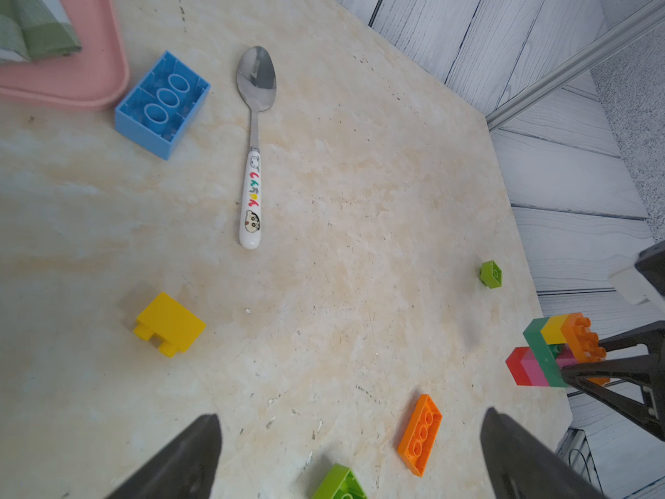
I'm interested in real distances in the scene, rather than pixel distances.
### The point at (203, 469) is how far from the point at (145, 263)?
0.14 m.

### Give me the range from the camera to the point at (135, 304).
0.17 m.

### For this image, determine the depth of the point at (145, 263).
0.18 m.

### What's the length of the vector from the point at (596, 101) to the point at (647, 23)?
0.13 m.

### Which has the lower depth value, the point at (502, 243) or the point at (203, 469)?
The point at (203, 469).

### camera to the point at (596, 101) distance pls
0.59 m.

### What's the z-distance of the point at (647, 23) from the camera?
0.52 m.

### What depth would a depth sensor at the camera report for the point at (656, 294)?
0.19 m.

